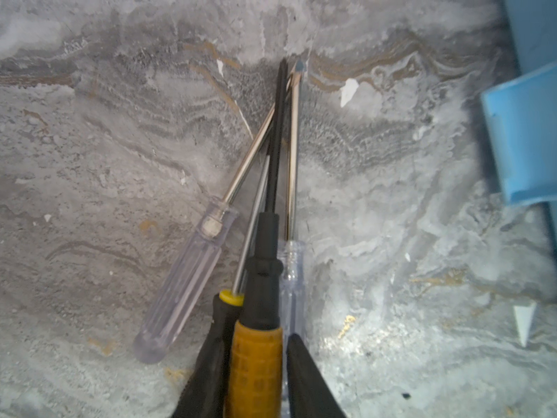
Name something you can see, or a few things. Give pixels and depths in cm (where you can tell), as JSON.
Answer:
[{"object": "light-blue handle", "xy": [543, 145]}, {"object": "yellow-and-black ribbed-handle screwdriver", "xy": [265, 253], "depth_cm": 9.2}, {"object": "fat clear-handled screwdriver", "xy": [182, 282]}, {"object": "grey marble tabletop", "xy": [37, 181], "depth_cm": 10.7}, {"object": "slim clear-handled screwdriver", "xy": [291, 286]}]

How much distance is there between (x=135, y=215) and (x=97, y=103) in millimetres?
55

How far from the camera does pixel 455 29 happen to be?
0.120 metres

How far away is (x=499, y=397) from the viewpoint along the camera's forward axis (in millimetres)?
122

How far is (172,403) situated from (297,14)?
0.189m

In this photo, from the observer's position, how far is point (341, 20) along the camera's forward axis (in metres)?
0.116

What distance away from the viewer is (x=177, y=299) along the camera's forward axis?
0.110 metres

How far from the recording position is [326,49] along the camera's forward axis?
11.6 centimetres

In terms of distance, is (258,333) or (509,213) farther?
(509,213)

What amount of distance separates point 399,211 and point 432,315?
5.0 cm

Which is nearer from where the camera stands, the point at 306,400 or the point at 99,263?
the point at 306,400

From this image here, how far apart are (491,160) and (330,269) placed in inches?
3.50

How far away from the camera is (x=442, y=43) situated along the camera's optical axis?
119mm

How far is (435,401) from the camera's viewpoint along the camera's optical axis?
12.0 centimetres

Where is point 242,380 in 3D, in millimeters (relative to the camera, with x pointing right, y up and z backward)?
(-13, -55, -78)

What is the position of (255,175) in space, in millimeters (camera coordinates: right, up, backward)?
(-12, 15, -114)

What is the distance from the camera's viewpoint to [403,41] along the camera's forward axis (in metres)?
0.118

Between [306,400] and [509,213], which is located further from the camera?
[509,213]
